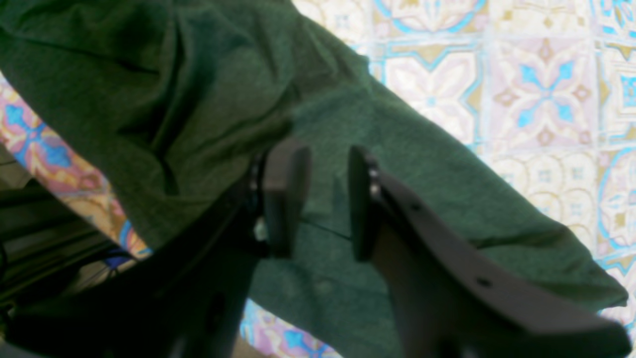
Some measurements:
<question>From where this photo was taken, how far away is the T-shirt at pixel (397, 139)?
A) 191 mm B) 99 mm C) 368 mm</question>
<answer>A)</answer>
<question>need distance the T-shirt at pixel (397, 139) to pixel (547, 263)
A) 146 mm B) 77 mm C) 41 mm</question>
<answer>A)</answer>
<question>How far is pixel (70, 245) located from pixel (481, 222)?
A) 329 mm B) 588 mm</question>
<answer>A)</answer>
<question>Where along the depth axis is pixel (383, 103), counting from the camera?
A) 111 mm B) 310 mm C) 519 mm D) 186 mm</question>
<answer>D)</answer>
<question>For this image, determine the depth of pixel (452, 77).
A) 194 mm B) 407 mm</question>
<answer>A)</answer>
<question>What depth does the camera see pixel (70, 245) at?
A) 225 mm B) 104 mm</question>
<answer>A)</answer>
